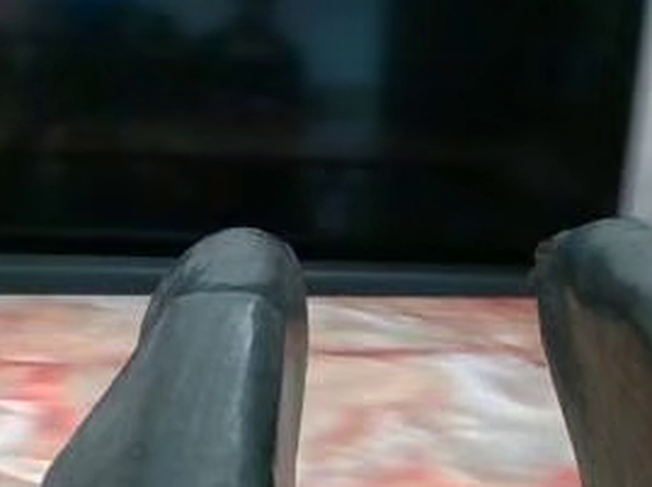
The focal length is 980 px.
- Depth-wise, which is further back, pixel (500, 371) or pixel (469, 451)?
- pixel (500, 371)
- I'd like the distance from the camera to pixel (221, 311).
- 2.9 in
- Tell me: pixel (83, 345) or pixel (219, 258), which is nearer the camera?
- pixel (219, 258)
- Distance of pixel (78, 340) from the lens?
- 30.1 in
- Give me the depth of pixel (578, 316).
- 3.4 in
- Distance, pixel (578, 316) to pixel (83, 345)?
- 27.6 in
